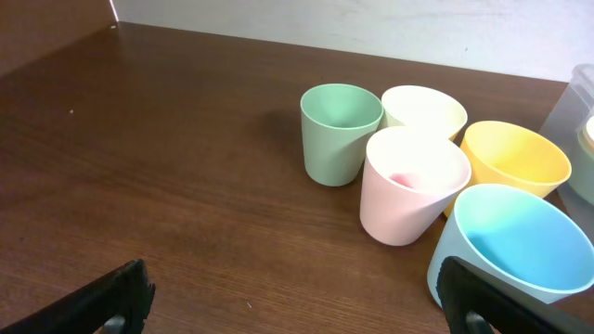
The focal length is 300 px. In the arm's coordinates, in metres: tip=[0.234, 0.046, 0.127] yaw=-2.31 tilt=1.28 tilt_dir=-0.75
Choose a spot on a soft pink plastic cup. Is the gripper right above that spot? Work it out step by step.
Soft pink plastic cup: at (418, 171)
Going straight down, the gripper lands: below the picture
Offset right in the picture ≈ 0.112 m
Offset up in the picture ≈ 0.150 m
Picture right, in the arm's axes = (cos(yaw), sin(yaw)) = (cos(-2.31), sin(-2.31)) = (-0.674, -0.739)
Picture up, in the arm's axes = (-sin(yaw), cos(yaw)) = (0.739, -0.674)
Move = offset right * picture right + offset up * picture up = 0.112 * (-0.674, -0.739) + 0.150 * (0.739, -0.674) = (0.035, -0.184) m
Target = tip + move = (0.234, 0.046) + (0.035, -0.184) = (0.269, -0.138) m
Distance to move = sqrt(0.035^2 + (-0.184)^2) = 0.187 m
Lined up (within 0.02 m)? 0.187 >= 0.02, so no
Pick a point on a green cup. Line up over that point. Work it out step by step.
Green cup: at (341, 108)
Going straight down, the gripper lands: below the picture
Offset right in the picture ≈ 0.048 m
Offset up in the picture ≈ 0.224 m
Picture right, in the arm's axes = (cos(yaw), sin(yaw)) = (cos(-2.31), sin(-2.31)) = (-0.674, -0.739)
Picture up, in the arm's axes = (-sin(yaw), cos(yaw)) = (0.739, -0.674)
Move = offset right * picture right + offset up * picture up = 0.048 * (-0.674, -0.739) + 0.224 * (0.739, -0.674) = (0.133, -0.186) m
Target = tip + move = (0.234, 0.046) + (0.133, -0.186) = (0.367, -0.140) m
Distance to move = sqrt(0.133^2 + (-0.186)^2) = 0.229 m
Lined up to begin with (within 0.02 m)? 0.229 >= 0.02, so no
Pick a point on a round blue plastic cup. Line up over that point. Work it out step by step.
Round blue plastic cup: at (510, 233)
Going straight down, the gripper lands: below the picture
Offset right in the picture ≈ 0.162 m
Offset up in the picture ≈ 0.082 m
Picture right, in the arm's axes = (cos(yaw), sin(yaw)) = (cos(-2.31), sin(-2.31)) = (-0.674, -0.739)
Picture up, in the arm's axes = (-sin(yaw), cos(yaw)) = (0.739, -0.674)
Move = offset right * picture right + offset up * picture up = 0.162 * (-0.674, -0.739) + 0.082 * (0.739, -0.674) = (-0.049, -0.175) m
Target = tip + move = (0.234, 0.046) + (-0.049, -0.175) = (0.185, -0.129) m
Distance to move = sqrt((-0.049)^2 + (-0.175)^2) = 0.182 m
Lined up to begin with (within 0.02 m)? 0.182 >= 0.02, so no
